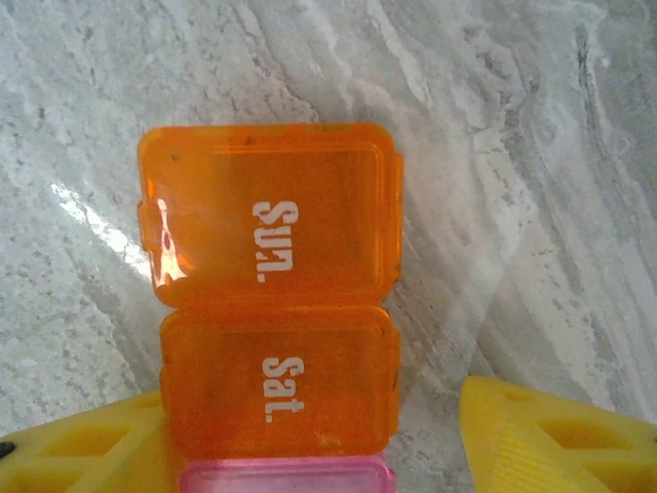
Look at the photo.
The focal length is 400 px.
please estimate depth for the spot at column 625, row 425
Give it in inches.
2.6in.
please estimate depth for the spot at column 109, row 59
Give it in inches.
3.0in.
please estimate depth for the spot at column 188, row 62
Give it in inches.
3.0in.
